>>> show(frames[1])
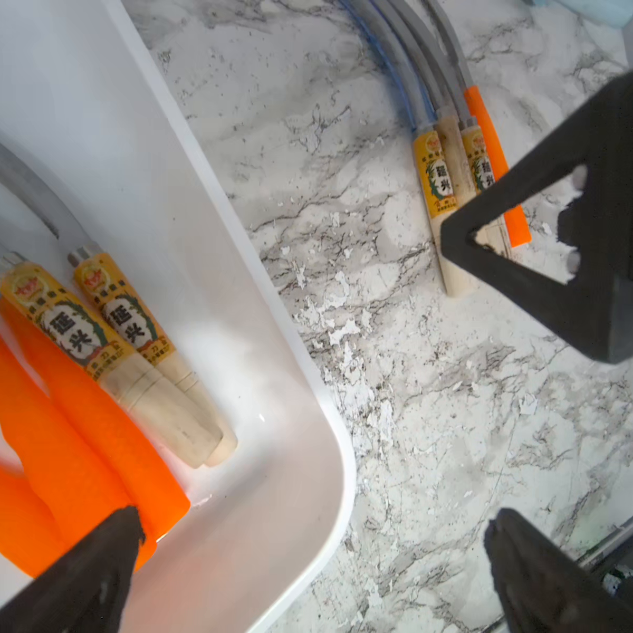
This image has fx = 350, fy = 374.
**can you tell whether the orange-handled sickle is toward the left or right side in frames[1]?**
left

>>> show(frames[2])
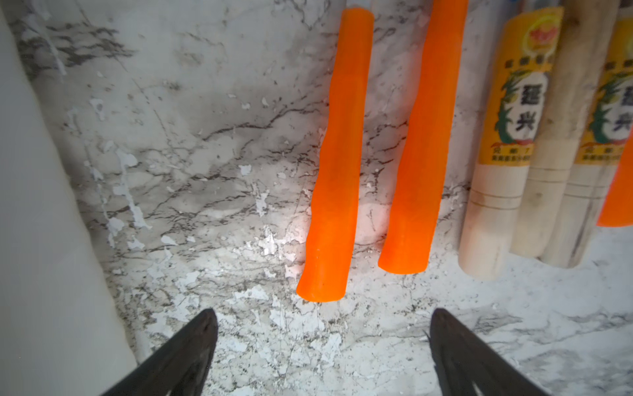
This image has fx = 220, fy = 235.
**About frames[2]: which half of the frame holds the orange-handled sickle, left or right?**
right

